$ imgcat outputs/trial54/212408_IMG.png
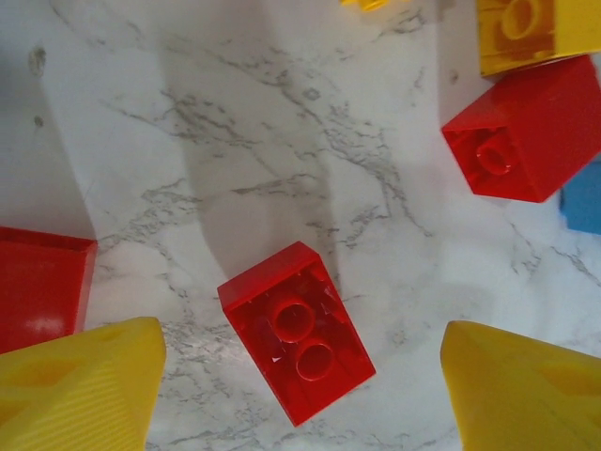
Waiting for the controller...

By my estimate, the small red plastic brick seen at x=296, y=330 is 113 mm from the camera.
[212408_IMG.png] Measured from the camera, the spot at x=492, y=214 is 154 mm away.
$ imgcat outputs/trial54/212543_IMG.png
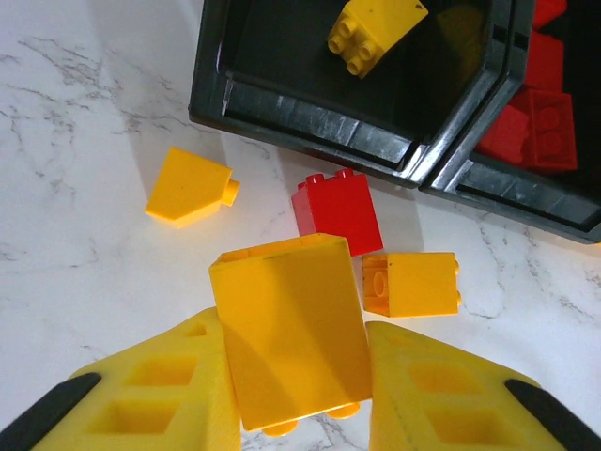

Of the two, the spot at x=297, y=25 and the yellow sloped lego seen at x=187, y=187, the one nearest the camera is the yellow sloped lego seen at x=187, y=187.
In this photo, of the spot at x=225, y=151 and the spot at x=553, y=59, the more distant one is the spot at x=553, y=59.
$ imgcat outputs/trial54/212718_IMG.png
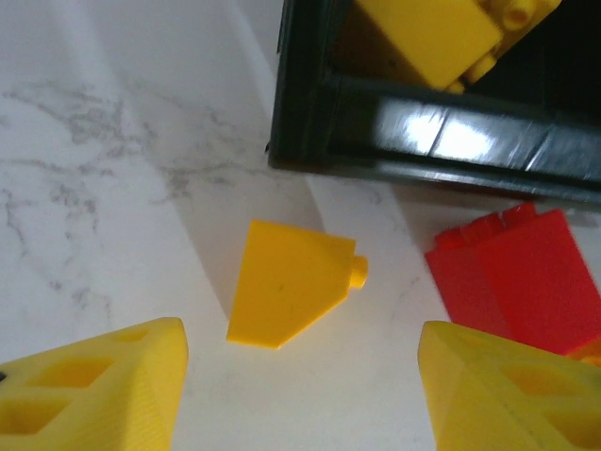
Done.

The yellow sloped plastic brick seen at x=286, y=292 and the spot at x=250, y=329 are 13 mm apart.
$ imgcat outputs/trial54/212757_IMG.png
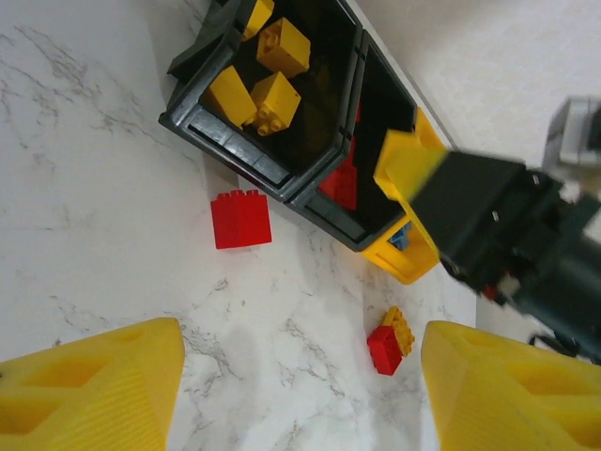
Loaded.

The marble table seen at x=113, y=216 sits 232 mm from the camera.
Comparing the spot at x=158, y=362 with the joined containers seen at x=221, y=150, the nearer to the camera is the spot at x=158, y=362.
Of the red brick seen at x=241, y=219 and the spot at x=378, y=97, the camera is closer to the red brick seen at x=241, y=219.
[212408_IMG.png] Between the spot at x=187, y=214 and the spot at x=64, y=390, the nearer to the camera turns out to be the spot at x=64, y=390.
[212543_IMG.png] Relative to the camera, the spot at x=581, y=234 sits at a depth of 211 mm.
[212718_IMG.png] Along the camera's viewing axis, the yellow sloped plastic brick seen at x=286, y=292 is 94 mm out.
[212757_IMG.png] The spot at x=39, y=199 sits 203 mm from the camera.
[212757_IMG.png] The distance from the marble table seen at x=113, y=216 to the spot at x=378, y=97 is 306 mm.
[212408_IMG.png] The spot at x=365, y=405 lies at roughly 151 mm from the camera.
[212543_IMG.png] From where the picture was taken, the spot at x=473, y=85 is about 155 mm away.
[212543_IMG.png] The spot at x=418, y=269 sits 183 mm from the camera.
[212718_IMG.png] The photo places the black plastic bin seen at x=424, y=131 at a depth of 100 mm.
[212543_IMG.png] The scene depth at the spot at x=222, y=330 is 80 mm.
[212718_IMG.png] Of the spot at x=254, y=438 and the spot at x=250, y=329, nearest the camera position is the spot at x=250, y=329.
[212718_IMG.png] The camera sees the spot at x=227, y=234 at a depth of 125 mm.
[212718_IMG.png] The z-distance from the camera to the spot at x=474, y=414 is 66 mm.
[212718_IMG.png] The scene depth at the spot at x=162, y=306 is 119 mm.
